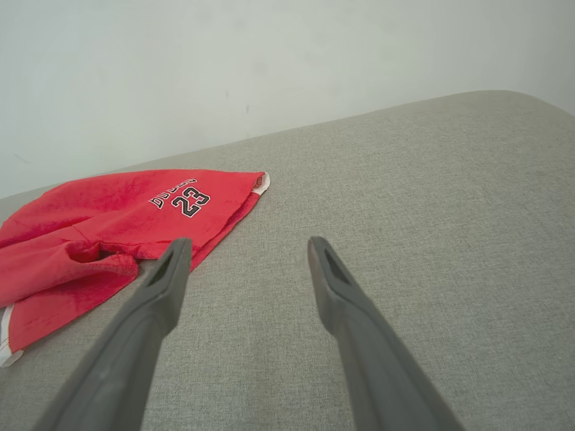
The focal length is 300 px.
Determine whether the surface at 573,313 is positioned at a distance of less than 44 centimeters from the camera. yep
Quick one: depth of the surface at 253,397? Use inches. 7.2 inches
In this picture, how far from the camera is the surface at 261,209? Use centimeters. 29.6 centimeters
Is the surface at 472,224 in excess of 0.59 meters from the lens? nope
